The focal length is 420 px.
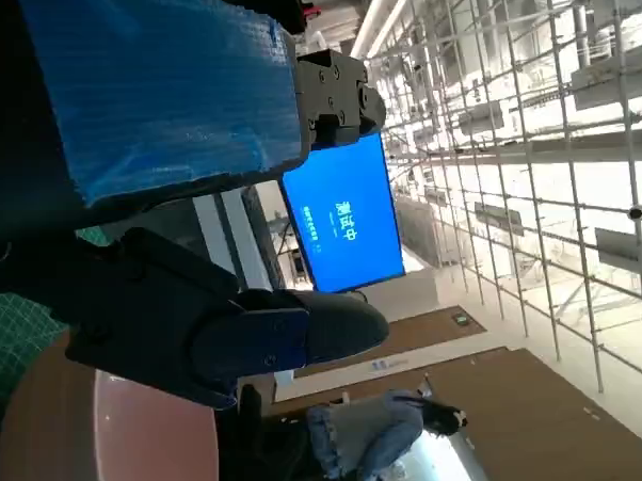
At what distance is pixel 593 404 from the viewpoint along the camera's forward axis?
2.789 meters

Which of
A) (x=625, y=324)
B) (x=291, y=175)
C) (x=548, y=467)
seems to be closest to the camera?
(x=291, y=175)

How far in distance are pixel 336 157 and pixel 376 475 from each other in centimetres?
236.7

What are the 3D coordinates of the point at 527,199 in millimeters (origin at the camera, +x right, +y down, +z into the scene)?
(1788, -351, 3655)

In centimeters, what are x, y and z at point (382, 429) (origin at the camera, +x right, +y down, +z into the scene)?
(38.9, 119.8, 263.4)

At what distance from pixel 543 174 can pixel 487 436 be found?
2.128m

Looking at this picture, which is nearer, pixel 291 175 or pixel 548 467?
pixel 291 175

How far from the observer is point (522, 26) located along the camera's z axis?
3.298 m

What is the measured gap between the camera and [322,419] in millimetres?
2539

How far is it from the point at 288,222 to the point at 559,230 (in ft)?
9.487

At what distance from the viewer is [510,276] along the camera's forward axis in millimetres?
4246

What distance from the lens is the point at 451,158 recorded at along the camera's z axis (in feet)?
15.005

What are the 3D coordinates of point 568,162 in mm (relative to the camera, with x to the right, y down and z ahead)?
(1835, -576, 3123)

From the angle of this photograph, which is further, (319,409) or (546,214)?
(546,214)

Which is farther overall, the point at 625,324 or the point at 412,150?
the point at 412,150

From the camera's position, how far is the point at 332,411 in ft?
8.507

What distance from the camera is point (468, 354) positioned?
3660mm

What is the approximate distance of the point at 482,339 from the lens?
384.6 centimetres

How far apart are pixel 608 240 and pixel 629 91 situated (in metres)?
1.056

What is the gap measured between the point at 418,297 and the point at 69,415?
4.610 m

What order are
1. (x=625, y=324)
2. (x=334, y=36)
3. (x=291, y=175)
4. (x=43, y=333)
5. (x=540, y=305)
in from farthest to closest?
1. (x=334, y=36)
2. (x=540, y=305)
3. (x=625, y=324)
4. (x=291, y=175)
5. (x=43, y=333)

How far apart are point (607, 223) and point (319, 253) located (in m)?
2.546

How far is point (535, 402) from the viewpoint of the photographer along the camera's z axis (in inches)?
115.00
